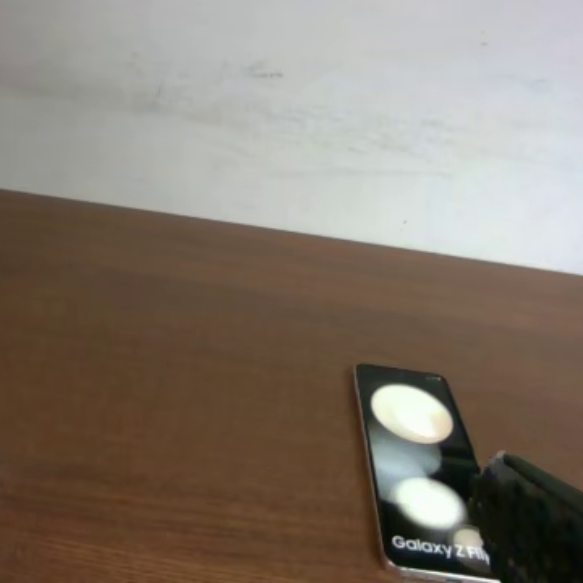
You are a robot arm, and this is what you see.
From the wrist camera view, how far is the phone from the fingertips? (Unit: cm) 26.8
